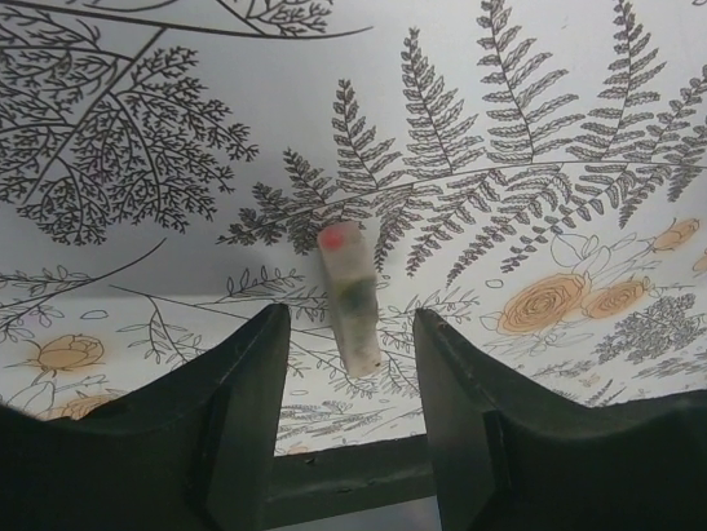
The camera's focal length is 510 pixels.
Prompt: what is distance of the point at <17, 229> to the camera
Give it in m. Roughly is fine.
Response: Approx. 0.12 m.

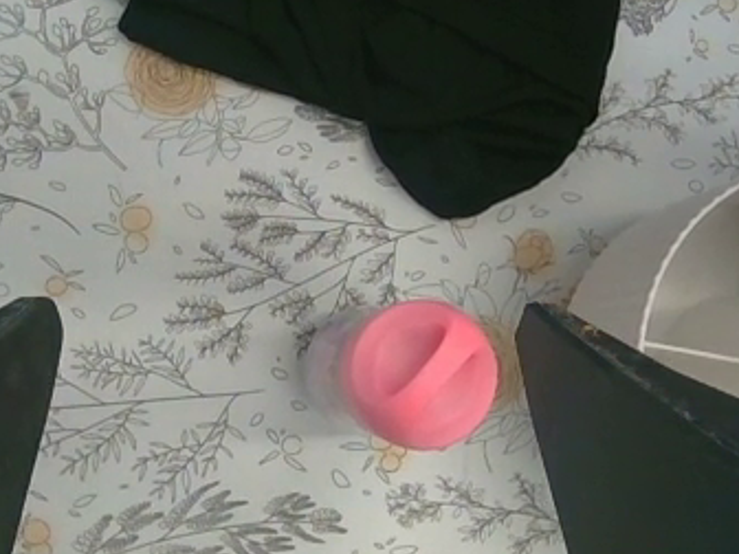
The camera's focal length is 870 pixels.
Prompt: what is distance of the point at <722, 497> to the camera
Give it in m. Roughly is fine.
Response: Approx. 0.09 m.

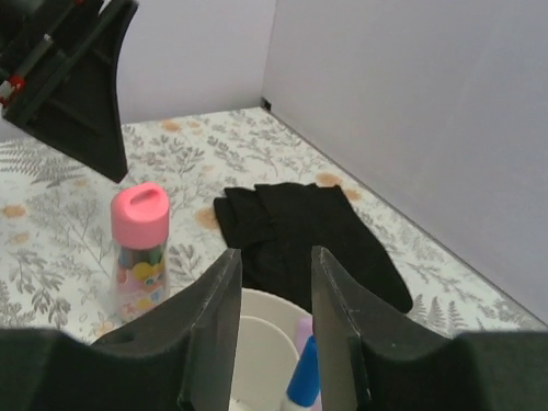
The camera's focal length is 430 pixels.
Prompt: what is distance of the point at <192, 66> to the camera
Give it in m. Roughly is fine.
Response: Approx. 0.71 m.

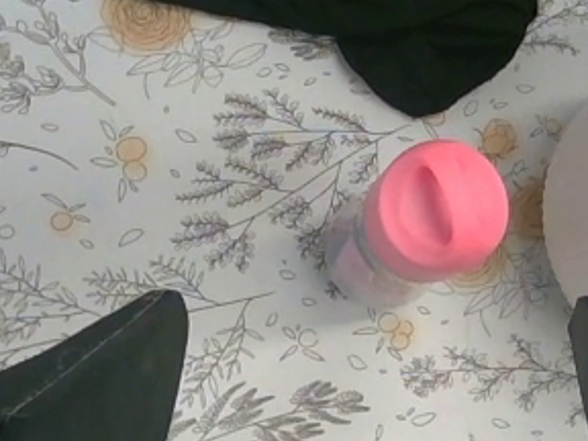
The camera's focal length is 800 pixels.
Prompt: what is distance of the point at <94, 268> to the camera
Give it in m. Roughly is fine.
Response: Approx. 0.35 m.

